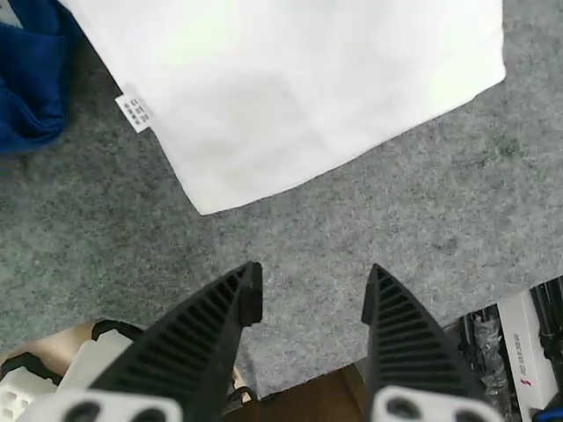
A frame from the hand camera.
which farther pixel (69, 112) vs pixel (530, 377) ... Pixel (530, 377)
depth reading for pixel (253, 335) ... 24.2 cm
pixel (54, 281) z distance from camera ... 22.0 cm
